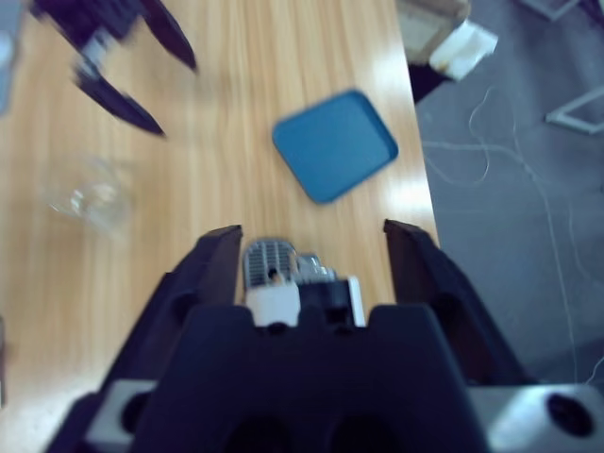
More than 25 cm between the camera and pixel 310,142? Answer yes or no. Yes.
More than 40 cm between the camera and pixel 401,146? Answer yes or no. Yes.
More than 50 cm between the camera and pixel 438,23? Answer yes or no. Yes.
